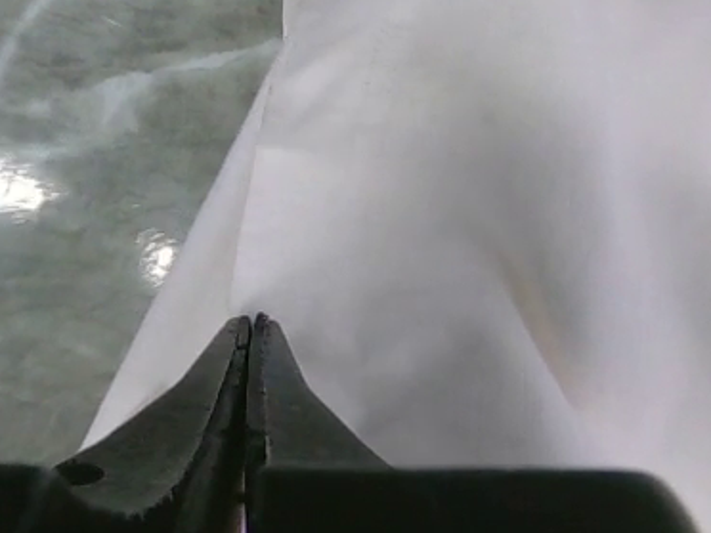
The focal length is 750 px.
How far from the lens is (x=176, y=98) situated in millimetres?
163

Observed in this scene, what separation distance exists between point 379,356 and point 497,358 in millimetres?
25

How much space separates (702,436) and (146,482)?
0.445 feet

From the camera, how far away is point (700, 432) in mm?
168

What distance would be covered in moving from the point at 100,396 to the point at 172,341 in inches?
0.98

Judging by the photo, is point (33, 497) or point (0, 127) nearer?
point (33, 497)

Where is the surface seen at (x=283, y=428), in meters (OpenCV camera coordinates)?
(-0.009, 0.019, 0.090)

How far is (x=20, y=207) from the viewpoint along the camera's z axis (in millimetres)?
169

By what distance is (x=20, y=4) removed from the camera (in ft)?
0.52

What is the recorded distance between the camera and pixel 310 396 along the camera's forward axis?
0.10 meters

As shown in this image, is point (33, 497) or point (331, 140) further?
point (331, 140)

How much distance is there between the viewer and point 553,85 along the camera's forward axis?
0.503 ft

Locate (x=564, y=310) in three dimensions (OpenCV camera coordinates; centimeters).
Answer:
(4.3, 0.9, 16.2)

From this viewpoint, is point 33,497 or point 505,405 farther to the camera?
point 505,405

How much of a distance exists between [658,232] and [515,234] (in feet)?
0.09

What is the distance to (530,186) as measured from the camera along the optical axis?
157mm

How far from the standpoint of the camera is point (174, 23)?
0.16 meters

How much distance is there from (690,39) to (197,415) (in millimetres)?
122

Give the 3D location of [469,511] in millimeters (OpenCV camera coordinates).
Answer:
(5, 11, 34)

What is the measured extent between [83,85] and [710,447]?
15.8cm

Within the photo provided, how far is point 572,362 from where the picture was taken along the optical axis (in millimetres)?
165
